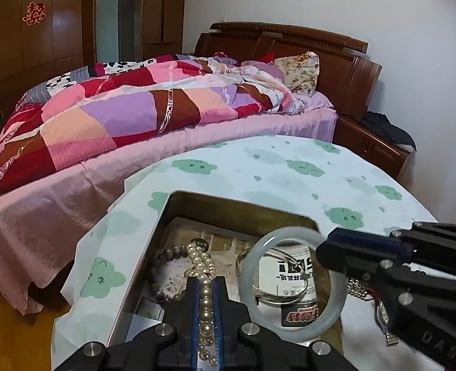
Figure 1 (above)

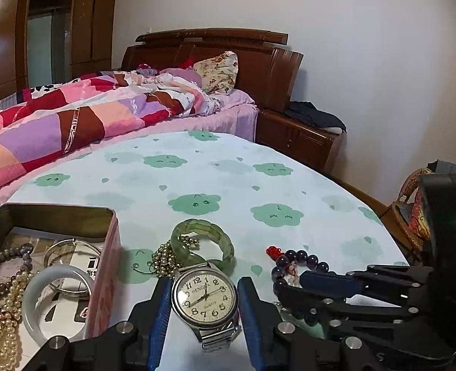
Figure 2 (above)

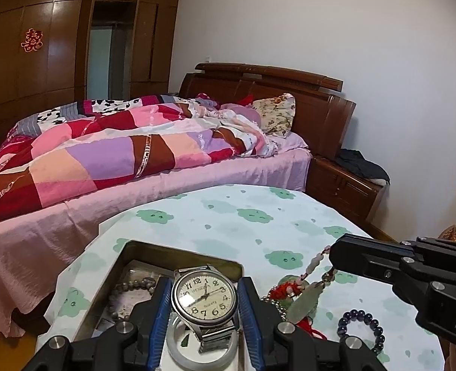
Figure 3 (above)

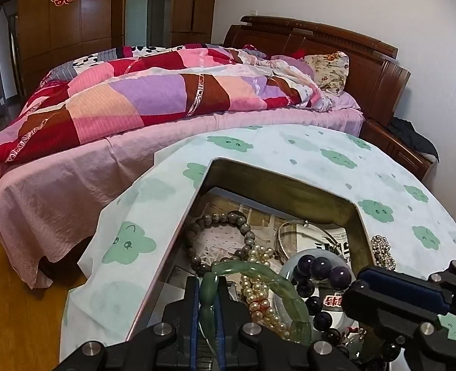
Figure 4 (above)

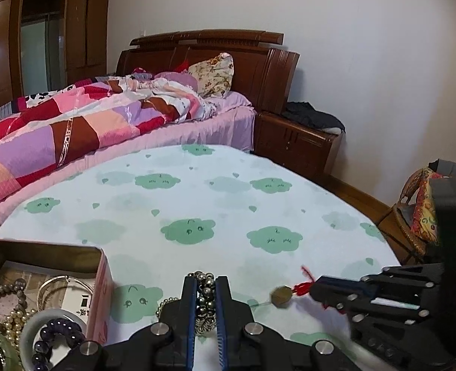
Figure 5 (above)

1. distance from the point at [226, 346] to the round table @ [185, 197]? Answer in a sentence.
The round table @ [185, 197] lies at a distance from the point at [226, 346] of about 26.7 centimeters.
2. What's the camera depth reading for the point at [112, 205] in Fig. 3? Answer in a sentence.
From the lens, the point at [112, 205] in Fig. 3 is about 70.2 centimeters away.
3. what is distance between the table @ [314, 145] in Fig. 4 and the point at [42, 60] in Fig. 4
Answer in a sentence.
A string stretched from the table @ [314, 145] in Fig. 4 to the point at [42, 60] in Fig. 4 would measure 309.5 centimeters.
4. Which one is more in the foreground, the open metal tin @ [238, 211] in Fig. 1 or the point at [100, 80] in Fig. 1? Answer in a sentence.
Weighing the open metal tin @ [238, 211] in Fig. 1 against the point at [100, 80] in Fig. 1 for camera distance, the nearer is the open metal tin @ [238, 211] in Fig. 1.
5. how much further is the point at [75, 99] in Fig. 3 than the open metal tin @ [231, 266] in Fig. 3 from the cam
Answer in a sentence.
With the open metal tin @ [231, 266] in Fig. 3 set to zero depth, the point at [75, 99] in Fig. 3 sits at 212.6 centimeters.
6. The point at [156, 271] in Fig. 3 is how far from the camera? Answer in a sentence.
The camera is separated from the point at [156, 271] in Fig. 3 by 27.2 centimeters.
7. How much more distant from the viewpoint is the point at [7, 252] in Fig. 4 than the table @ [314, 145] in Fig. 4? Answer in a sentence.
The depth of the point at [7, 252] in Fig. 4 exceeds that of the table @ [314, 145] in Fig. 4 by 8.3 centimeters.
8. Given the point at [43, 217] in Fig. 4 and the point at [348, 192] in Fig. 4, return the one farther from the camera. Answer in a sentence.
Of the two, the point at [43, 217] in Fig. 4 and the point at [348, 192] in Fig. 4, the farther is the point at [43, 217] in Fig. 4.
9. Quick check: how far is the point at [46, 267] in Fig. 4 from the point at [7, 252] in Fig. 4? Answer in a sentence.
The estimated distance from the point at [7, 252] in Fig. 4 to the point at [46, 267] in Fig. 4 is 22.5 centimeters.
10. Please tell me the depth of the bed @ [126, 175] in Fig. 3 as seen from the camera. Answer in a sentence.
The estimated depth of the bed @ [126, 175] in Fig. 3 from the camera is 78.4 centimeters.
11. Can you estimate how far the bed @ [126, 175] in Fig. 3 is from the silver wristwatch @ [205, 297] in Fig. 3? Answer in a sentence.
The distance from the silver wristwatch @ [205, 297] in Fig. 3 to the bed @ [126, 175] in Fig. 3 is 77.3 centimeters.
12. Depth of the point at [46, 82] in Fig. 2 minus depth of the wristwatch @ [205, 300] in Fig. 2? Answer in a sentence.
From the viewpoint, the point at [46, 82] in Fig. 2 is farther than the wristwatch @ [205, 300] in Fig. 2 by approximately 247.6 centimeters.
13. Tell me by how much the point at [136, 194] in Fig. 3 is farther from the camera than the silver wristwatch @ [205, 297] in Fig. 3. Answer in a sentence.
The point at [136, 194] in Fig. 3 is more remote from the camera than the silver wristwatch @ [205, 297] in Fig. 3 by 66.6 centimeters.
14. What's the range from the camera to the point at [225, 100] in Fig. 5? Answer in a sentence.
The point at [225, 100] in Fig. 5 appears at a camera distance of 143.9 centimeters.
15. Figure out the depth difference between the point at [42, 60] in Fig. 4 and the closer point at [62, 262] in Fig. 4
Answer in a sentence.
Compared with the point at [62, 262] in Fig. 4, the point at [42, 60] in Fig. 4 is farther from the lens by 107.9 centimeters.
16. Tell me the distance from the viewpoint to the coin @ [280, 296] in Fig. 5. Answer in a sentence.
In camera coordinates, the coin @ [280, 296] in Fig. 5 has a depth of 19.5 centimeters.
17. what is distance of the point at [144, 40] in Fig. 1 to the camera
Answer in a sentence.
The camera sees the point at [144, 40] in Fig. 1 at a depth of 251.7 centimeters.
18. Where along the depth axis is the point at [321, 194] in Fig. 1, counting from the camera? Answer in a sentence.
The point at [321, 194] in Fig. 1 has a depth from the camera of 33.2 centimeters.
